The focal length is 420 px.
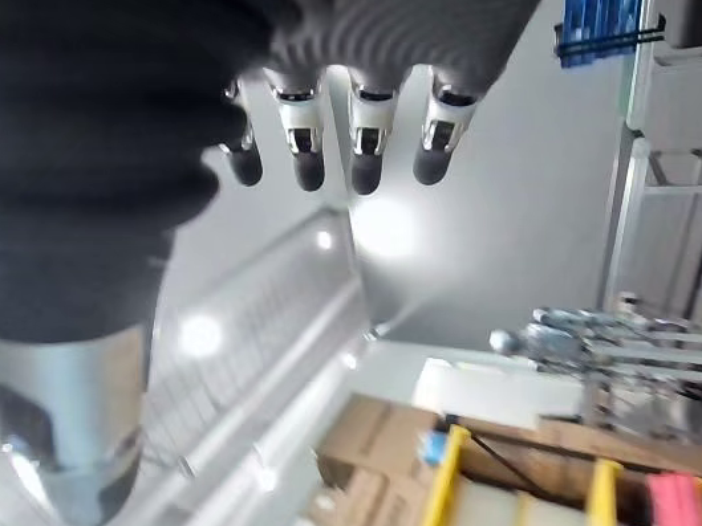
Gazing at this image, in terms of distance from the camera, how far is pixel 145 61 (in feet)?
0.216

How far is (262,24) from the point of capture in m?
0.077

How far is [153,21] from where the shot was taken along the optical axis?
64 mm

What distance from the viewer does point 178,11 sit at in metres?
0.066

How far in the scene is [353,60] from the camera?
85 mm

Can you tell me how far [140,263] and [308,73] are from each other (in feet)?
0.164

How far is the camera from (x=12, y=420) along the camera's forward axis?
0.070m

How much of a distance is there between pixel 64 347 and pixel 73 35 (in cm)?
4.5

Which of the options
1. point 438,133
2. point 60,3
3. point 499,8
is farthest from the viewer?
point 438,133

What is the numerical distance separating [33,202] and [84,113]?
0.045 feet

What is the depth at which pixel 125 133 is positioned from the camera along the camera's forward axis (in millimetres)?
64

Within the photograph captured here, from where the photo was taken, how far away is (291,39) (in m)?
0.080

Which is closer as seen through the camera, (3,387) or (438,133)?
(3,387)

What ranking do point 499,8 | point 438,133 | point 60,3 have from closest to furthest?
1. point 60,3
2. point 499,8
3. point 438,133

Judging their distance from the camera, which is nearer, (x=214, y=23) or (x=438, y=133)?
(x=214, y=23)

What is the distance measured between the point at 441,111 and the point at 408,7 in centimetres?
4.1

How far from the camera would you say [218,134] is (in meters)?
0.079

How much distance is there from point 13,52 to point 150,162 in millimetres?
23

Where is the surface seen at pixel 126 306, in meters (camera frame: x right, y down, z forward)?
(-0.039, 0.008, 0.070)

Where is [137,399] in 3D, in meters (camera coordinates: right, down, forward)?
(-0.049, 0.031, 0.091)

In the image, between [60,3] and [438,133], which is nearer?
[60,3]

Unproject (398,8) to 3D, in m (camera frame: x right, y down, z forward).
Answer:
(0.007, -0.040, 0.071)
